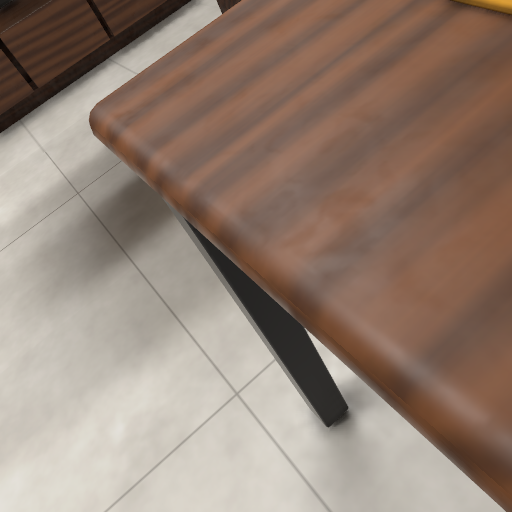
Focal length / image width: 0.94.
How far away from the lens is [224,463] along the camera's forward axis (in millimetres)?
994

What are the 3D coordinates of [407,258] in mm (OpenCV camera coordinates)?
(71, 1, 228)

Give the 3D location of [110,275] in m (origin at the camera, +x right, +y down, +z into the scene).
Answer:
(-0.455, 0.061, 1.516)

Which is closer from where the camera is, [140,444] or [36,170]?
[140,444]

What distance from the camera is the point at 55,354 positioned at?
4.531ft

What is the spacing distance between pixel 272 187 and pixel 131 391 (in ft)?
3.370

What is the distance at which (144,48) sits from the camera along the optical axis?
2.660 meters

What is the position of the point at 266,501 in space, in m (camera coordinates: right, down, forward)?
(0.020, 0.464, 0.916)

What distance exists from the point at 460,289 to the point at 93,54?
2.936 m

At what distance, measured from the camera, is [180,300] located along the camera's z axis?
133.6 cm

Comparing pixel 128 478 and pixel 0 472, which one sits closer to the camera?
pixel 128 478

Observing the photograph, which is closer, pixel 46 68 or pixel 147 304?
pixel 147 304

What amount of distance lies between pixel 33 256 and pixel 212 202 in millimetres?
1629

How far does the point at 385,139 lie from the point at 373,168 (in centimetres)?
2.5

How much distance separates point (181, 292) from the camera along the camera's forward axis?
53.31 inches

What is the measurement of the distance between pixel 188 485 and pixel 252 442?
0.512 ft

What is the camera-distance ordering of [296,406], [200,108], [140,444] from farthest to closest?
[140,444]
[296,406]
[200,108]

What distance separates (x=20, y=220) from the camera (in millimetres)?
1948

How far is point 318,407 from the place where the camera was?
2.938 feet

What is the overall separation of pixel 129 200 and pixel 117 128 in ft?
4.468

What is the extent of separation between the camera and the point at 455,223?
0.755 feet

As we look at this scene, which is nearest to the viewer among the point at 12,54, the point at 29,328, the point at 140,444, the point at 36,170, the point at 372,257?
the point at 372,257

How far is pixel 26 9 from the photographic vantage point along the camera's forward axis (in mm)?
985
